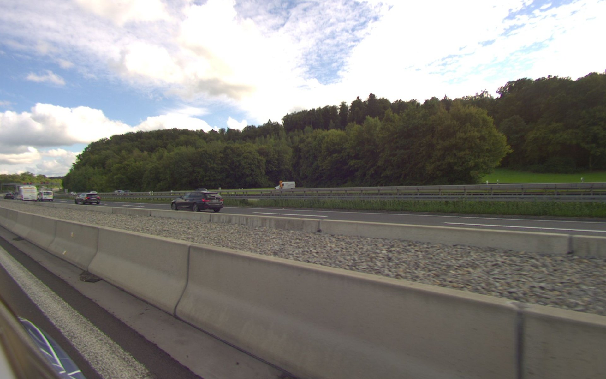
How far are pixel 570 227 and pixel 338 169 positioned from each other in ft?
162

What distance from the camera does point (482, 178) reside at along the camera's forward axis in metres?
38.5

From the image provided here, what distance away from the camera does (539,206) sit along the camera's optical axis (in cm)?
1521

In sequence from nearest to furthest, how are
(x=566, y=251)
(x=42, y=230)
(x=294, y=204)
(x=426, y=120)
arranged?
(x=566, y=251)
(x=42, y=230)
(x=294, y=204)
(x=426, y=120)

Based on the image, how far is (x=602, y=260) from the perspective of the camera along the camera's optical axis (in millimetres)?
3119

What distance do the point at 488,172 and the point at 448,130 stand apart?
700 cm

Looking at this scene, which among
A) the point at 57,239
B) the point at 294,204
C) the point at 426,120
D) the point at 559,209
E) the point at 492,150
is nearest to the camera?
the point at 57,239

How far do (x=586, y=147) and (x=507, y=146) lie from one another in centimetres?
6156

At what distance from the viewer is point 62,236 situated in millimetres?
8026

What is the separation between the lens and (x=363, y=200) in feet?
70.9

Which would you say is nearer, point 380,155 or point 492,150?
point 492,150

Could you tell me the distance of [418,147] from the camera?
41652 millimetres

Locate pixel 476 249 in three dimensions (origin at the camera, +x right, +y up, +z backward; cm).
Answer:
(217, -72, -384)

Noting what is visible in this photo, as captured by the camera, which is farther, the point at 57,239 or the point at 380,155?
the point at 380,155

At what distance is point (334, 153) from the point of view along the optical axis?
59.4 m

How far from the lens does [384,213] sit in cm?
1996

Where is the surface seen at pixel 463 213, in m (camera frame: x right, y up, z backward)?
(8.87, -1.33, -16.92)

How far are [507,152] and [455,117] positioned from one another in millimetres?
7434

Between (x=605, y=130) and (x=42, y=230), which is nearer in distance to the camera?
(x=42, y=230)

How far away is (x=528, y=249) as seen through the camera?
368 centimetres

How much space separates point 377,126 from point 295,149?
74.9 feet

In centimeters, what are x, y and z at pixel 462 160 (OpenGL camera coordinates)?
(1909, 319, -3656)

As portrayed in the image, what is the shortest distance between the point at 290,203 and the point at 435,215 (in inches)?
464
